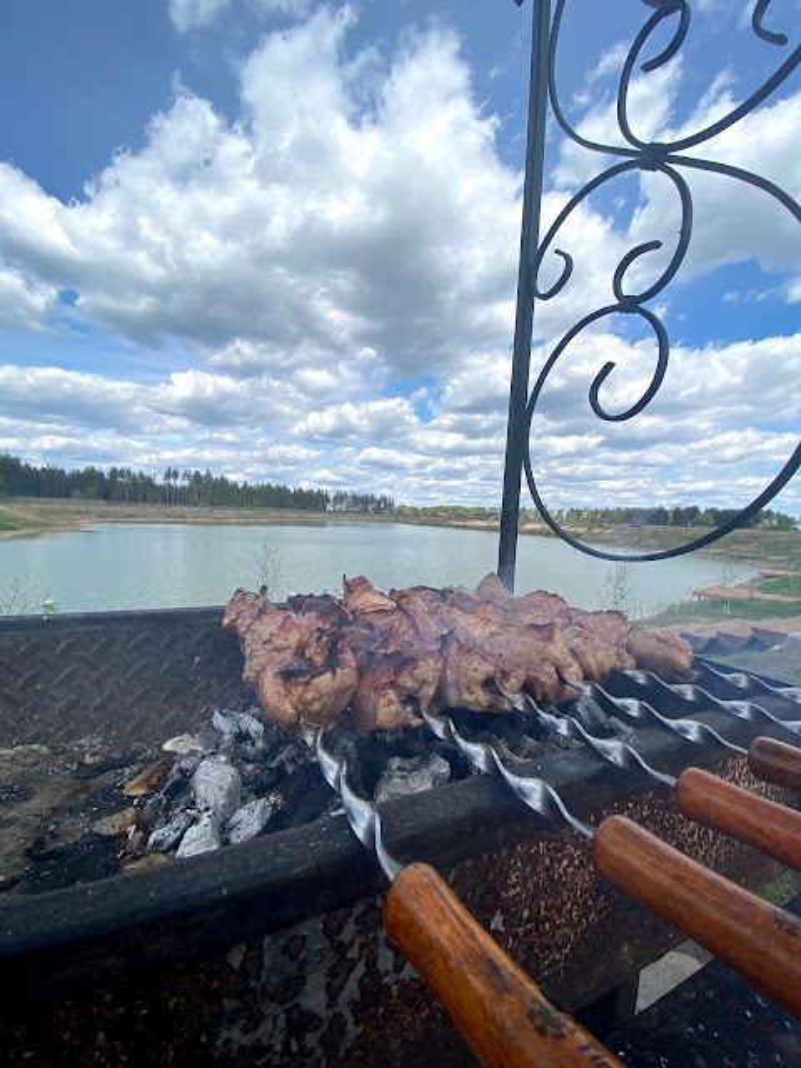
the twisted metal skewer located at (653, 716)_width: 12 mm
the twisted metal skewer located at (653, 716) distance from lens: 498 mm
